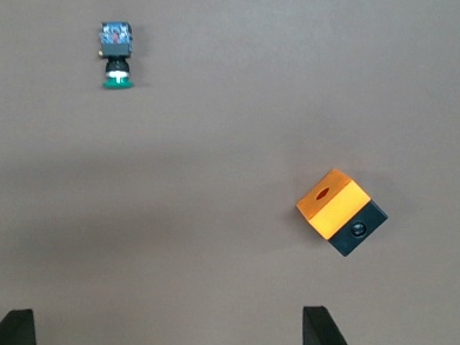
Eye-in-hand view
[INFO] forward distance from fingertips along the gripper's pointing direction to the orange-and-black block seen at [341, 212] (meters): 0.368
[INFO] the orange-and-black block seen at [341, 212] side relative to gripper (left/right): right
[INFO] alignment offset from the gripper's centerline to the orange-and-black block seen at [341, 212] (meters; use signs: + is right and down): 0.183, 0.057
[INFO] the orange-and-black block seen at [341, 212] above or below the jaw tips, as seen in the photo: above
